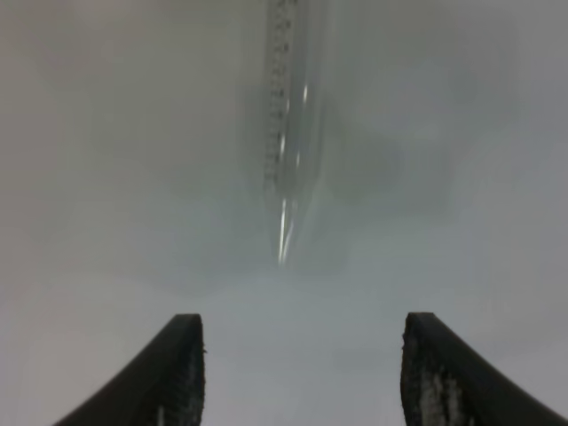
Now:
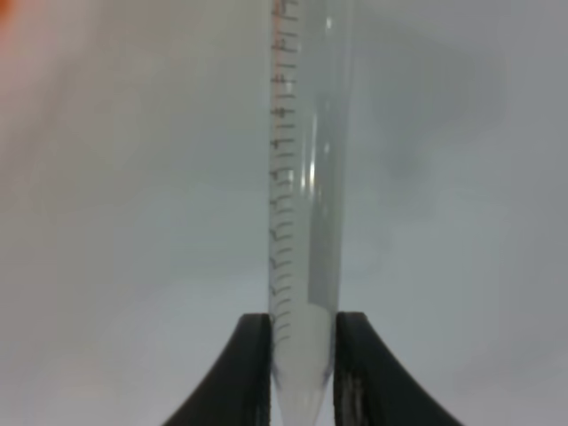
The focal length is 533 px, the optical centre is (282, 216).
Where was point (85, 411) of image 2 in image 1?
[37, 226]
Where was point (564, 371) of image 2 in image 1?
out of view
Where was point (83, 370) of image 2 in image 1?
[24, 179]
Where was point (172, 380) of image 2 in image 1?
[135, 175]
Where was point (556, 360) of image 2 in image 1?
out of view
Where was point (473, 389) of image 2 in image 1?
[501, 132]
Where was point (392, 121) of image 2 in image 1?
out of view
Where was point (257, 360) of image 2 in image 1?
on the gripper
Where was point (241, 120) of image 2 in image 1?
out of view
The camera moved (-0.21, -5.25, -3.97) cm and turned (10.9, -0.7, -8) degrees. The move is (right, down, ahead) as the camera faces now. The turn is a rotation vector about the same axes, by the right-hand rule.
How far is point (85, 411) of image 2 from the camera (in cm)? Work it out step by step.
Same point in image 1: (37, 226)
Lens distortion: small
Corrected for the turn = (37, 226) rotated by (-10.9, 0.7, 8) degrees = (35, 294)
Disparity in y = 294 - 411 = -117 px
Pixels from centre = 294 - 216 = 78 px
Depth = (focal length * move down - pixels from centre * move ahead) / disparity = (533 * (-5.25) - 78 * (-3.97)) / (-117) = (-2798.25 - (-309.66)) / (-117) = -2488.59 / (-117) = 21.3 cm
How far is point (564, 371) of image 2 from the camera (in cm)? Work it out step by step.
Same point in image 1: out of view, so can't triangulate
Depth by eye ~ 21.6 cm
